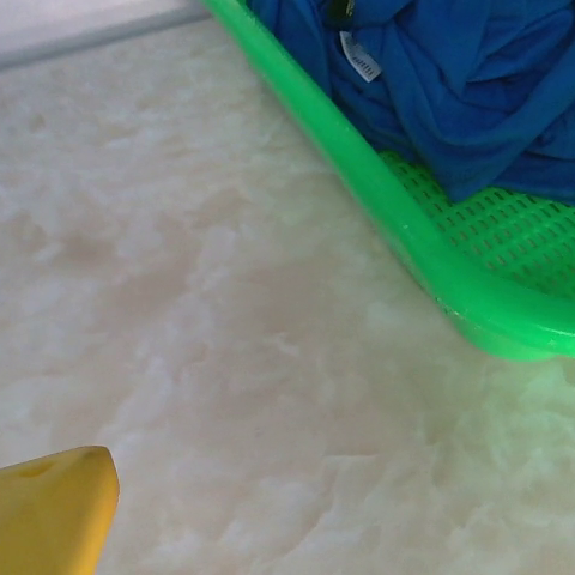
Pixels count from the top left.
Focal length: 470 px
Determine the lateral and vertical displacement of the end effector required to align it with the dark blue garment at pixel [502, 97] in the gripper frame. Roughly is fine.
8 centimetres right, 6 centimetres up

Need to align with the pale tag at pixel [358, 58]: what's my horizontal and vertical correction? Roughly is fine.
1 centimetre right and 8 centimetres up

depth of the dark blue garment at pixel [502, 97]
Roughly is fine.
25 centimetres

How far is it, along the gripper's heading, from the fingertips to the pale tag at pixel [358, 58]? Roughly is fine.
22 centimetres

